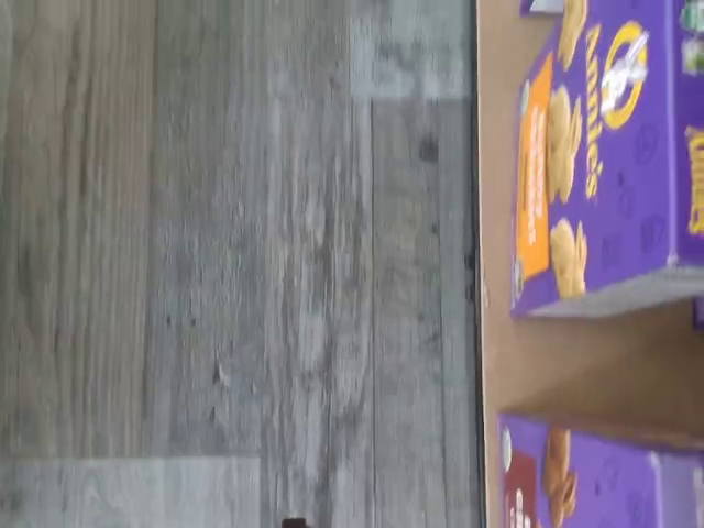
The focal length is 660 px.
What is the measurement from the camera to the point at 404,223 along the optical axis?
0.467 metres

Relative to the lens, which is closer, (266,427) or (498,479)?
(498,479)

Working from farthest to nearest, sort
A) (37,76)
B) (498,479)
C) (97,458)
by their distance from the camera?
(37,76) > (97,458) > (498,479)

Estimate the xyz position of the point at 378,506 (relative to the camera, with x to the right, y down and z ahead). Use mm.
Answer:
(12, 152, 440)

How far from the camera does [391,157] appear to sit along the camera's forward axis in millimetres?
473

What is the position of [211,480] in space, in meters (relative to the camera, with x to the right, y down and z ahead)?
(-0.099, 0.135, 0.442)

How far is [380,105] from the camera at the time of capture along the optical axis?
0.478 metres

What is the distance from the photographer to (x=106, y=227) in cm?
46.5

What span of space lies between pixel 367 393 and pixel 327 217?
0.126 meters

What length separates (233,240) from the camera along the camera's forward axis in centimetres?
46.4

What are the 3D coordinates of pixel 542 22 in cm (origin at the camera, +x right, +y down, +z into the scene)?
(11.2, -15.7, 41.3)

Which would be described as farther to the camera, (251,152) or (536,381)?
(251,152)

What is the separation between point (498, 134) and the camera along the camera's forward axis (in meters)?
0.406

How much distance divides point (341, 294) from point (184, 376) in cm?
12.0

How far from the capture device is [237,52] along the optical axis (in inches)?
19.00

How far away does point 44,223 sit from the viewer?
465 mm

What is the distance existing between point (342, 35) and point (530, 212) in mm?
224

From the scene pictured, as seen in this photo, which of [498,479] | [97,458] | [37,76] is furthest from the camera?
[37,76]

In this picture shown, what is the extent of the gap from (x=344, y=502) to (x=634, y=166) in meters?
0.305

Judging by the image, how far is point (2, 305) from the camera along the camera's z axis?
457mm

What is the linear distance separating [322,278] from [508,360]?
143mm

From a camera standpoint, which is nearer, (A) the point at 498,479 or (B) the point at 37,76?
(A) the point at 498,479
